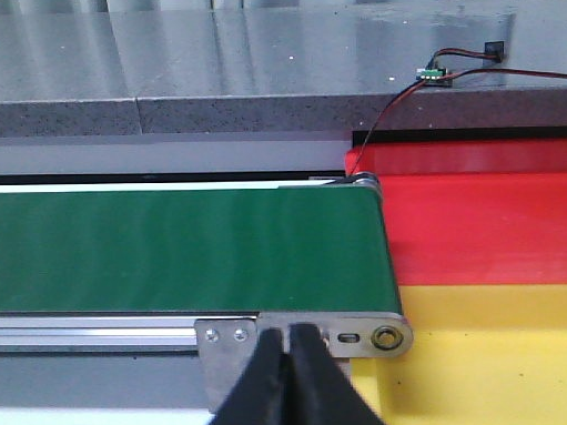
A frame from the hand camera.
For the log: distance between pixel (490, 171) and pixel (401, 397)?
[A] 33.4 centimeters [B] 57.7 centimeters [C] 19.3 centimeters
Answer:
A
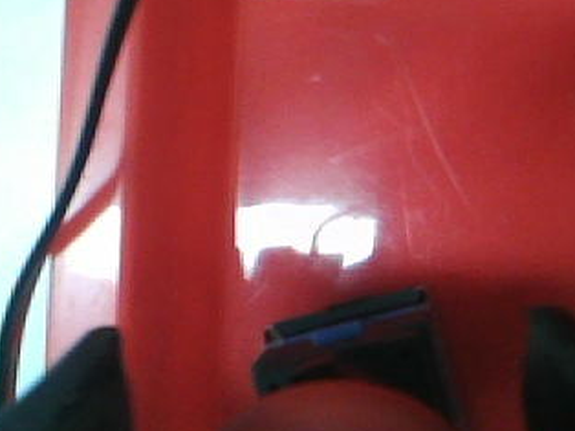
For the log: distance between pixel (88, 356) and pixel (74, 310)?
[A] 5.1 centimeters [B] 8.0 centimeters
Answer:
A
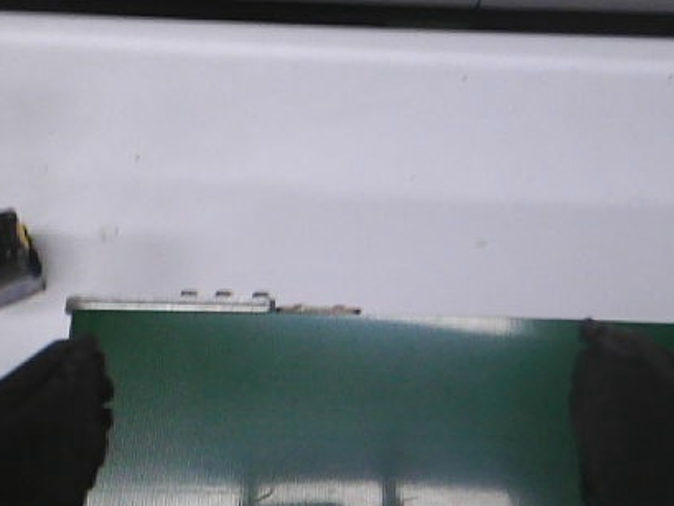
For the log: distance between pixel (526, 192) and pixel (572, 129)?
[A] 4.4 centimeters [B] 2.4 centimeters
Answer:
A
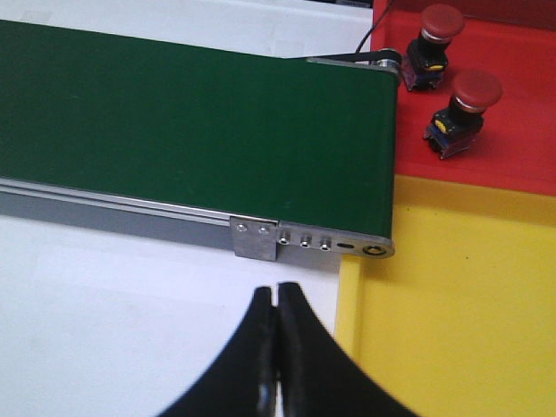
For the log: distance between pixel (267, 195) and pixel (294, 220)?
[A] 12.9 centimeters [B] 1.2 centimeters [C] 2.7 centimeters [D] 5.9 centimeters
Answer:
C
